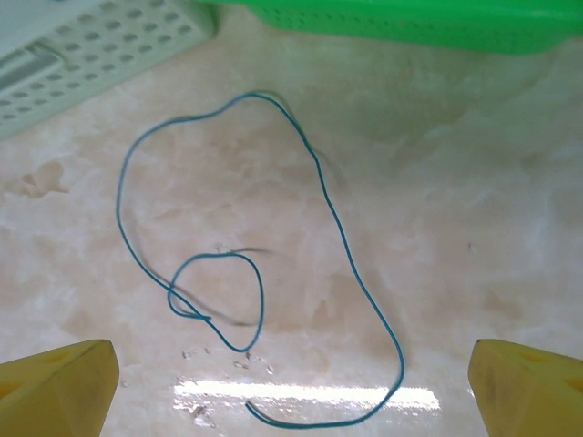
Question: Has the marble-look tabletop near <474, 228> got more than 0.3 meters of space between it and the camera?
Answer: No

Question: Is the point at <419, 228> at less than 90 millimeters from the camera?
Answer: No

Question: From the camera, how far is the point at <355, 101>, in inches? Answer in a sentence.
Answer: The point at <355, 101> has a depth from the camera of 8.8 inches.

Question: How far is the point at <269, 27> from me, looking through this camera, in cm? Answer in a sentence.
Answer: The camera sees the point at <269, 27> at a depth of 23.7 centimeters.

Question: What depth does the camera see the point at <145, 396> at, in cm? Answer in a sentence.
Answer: The point at <145, 396> is at a depth of 25.0 centimeters.

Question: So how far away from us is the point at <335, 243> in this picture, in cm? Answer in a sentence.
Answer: From the viewpoint of this photo, the point at <335, 243> is 22.3 centimeters away.

